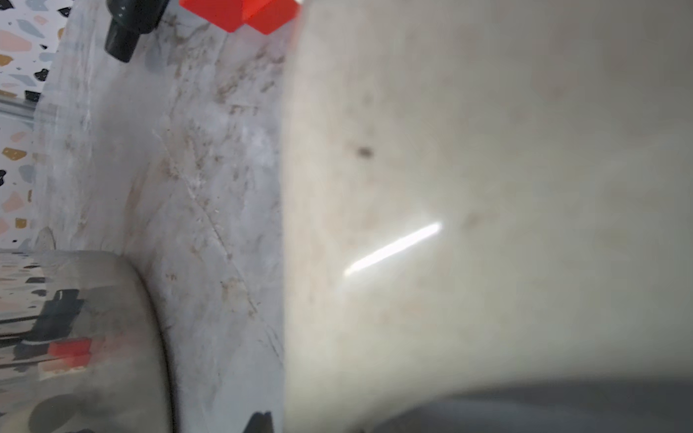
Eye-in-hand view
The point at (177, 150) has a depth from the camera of 19.8 centimetres.
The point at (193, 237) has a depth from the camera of 17.8 centimetres.
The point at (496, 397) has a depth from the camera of 8.1 centimetres.
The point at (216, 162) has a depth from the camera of 16.8 centimetres.
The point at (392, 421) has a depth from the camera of 9.7 centimetres.
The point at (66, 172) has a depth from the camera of 40.4 centimetres.
